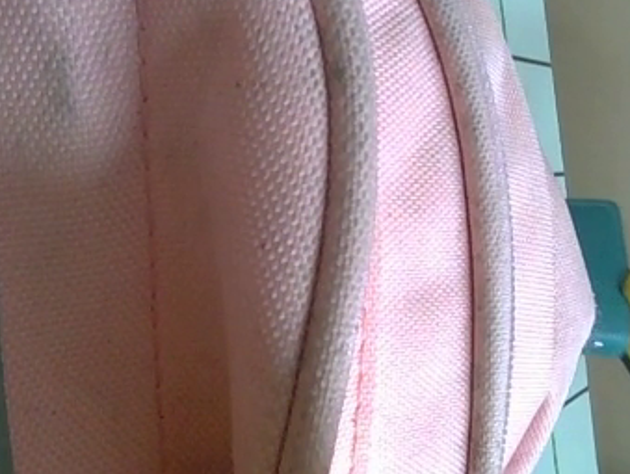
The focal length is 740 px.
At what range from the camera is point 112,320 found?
8.8 centimetres

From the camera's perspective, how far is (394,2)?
0.100 meters

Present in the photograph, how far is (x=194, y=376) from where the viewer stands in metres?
0.086

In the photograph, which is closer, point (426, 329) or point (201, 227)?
point (201, 227)

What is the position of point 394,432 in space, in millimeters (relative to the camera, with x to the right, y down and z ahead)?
(11, 27, 100)

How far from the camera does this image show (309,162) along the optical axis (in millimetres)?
75

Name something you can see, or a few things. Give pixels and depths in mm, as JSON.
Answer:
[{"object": "large pink fabric backpack", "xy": [220, 192], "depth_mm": 79}]

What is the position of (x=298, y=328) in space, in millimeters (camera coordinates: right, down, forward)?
(-2, 9, 74)

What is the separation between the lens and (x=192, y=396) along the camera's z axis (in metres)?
0.086

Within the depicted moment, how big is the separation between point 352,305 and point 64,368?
36 millimetres

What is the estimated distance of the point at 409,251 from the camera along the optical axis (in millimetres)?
102

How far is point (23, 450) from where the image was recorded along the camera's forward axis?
0.082m

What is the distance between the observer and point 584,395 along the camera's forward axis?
27.30 inches

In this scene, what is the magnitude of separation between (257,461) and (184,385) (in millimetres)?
18

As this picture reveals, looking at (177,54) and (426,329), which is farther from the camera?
(426,329)

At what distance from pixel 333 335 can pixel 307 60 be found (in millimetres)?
28
